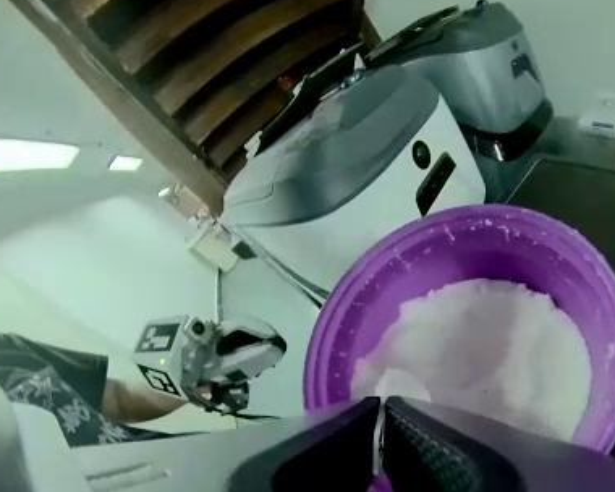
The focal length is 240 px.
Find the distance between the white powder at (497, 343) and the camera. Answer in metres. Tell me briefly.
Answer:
Estimated at 0.121 m.
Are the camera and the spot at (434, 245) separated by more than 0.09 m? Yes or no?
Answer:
yes
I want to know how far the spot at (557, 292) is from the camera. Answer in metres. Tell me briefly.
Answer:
That's 0.094 m.
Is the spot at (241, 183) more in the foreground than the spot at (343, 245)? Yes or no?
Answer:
no
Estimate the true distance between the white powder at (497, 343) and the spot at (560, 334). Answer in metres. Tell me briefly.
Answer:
Somewhere around 0.043 m.
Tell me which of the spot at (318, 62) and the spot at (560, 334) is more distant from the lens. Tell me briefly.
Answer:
The spot at (318, 62) is the more distant one.
